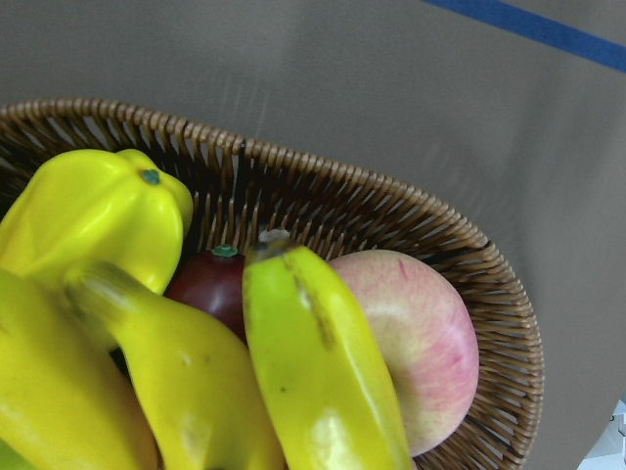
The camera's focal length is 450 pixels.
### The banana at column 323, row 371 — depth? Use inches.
The camera is 4.9 inches from the banana at column 323, row 371.

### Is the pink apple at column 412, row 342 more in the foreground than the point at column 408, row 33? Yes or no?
Yes

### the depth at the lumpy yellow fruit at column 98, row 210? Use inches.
Roughly 6.1 inches from the viewpoint.

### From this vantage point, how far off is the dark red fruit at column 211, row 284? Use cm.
Somewhere near 17.9 centimeters.

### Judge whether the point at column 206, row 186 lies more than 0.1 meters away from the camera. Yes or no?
Yes

